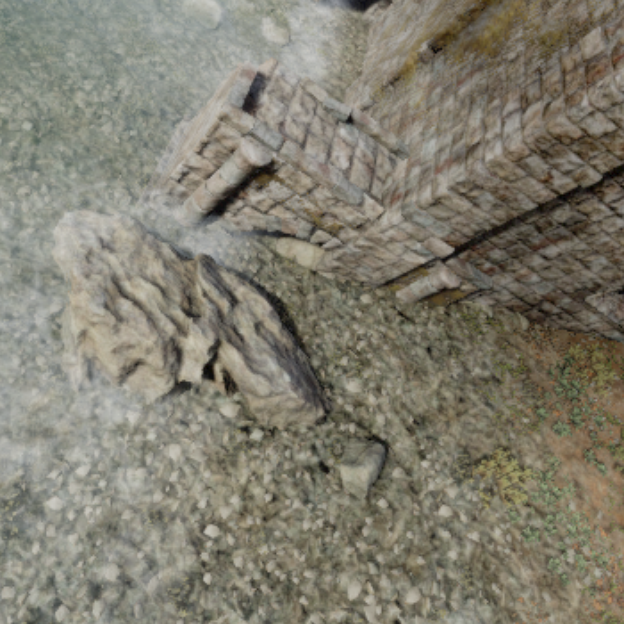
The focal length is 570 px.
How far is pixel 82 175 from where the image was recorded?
1061cm

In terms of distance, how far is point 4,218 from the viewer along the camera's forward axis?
968cm

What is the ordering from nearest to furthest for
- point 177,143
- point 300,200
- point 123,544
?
point 123,544 < point 300,200 < point 177,143

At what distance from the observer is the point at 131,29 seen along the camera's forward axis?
41.8ft

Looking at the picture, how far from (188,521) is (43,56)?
928cm

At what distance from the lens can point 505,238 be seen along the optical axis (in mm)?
10095

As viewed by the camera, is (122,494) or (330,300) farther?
(330,300)

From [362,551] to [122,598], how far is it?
348cm

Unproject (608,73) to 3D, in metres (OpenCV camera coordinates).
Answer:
(3.88, -3.10, 6.77)

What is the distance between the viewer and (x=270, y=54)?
14.3m

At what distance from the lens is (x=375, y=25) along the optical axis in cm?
1614

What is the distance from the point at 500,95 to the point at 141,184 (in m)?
6.91

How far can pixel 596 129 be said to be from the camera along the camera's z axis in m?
7.22

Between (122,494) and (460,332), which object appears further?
(460,332)

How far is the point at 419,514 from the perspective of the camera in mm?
10089

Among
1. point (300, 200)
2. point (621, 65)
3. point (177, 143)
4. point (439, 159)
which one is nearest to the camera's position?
point (621, 65)

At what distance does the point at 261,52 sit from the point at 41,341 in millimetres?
9243

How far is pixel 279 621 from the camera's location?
29.2ft

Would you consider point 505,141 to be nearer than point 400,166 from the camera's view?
Yes

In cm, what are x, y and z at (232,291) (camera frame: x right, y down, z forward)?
(-136, -44, 1018)

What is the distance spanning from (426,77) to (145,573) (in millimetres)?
10295

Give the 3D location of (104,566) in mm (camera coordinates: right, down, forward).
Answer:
(-2675, 3206, 8415)

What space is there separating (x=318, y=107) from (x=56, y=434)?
22.0 feet
